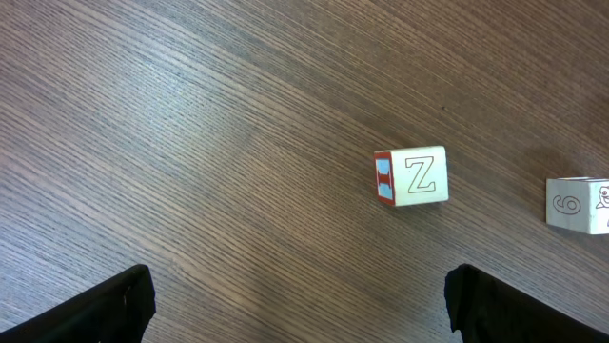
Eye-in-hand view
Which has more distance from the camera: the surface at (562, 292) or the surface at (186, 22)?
surface at (562, 292)

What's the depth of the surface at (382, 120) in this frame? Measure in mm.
192

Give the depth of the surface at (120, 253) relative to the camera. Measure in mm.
181

